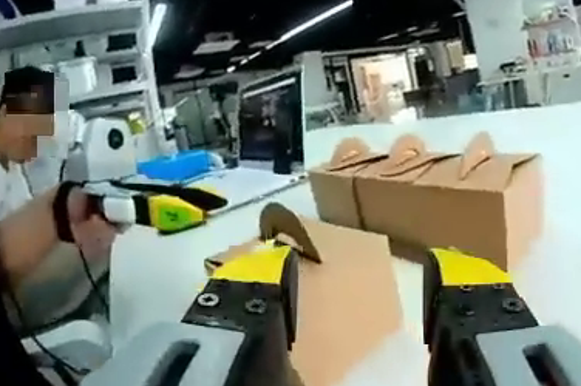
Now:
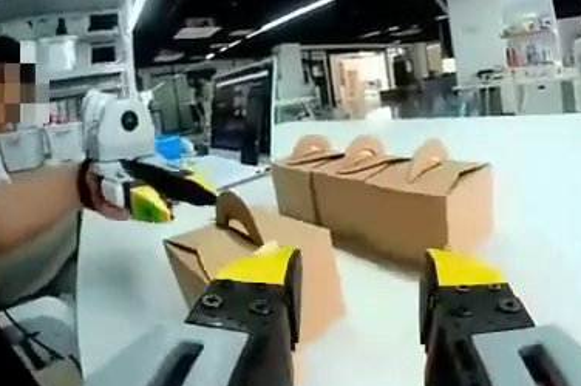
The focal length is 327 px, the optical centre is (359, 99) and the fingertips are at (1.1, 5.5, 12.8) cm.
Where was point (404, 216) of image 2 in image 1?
[457, 216]
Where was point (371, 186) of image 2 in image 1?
[420, 186]
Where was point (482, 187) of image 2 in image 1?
[535, 179]
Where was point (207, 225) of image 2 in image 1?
[249, 240]
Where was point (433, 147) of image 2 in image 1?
[482, 141]
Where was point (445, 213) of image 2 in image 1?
[503, 209]
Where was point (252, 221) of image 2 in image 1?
[304, 233]
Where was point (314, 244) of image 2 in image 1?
[365, 251]
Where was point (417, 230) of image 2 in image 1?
[473, 229]
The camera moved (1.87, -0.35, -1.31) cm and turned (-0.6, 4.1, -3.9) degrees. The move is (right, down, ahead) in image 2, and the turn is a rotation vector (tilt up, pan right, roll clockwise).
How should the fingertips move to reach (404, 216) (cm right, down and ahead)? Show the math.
In image 1: (457, 216)
Lens distortion: too large to triangulate
Depth ≈ 28.1 cm
Right of the camera ≈ 4.0 cm
Down from the camera ≈ 10.7 cm
Offset = (right, down, depth) - fingertips = (4.0, 10.7, 28.1) - (1.1, 5.5, 12.8) = (2.9, 5.2, 15.3) cm
Between the fingers? no
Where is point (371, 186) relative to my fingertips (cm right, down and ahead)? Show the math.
In image 1: (420, 186)
Lens distortion: too large to triangulate
Depth ≈ 30.9 cm
Right of the camera ≈ 1.1 cm
Down from the camera ≈ 8.4 cm
Offset = (right, down, depth) - fingertips = (1.1, 8.4, 30.9) - (1.1, 5.5, 12.8) = (0.0, 2.9, 18.1) cm
Between the fingers? no
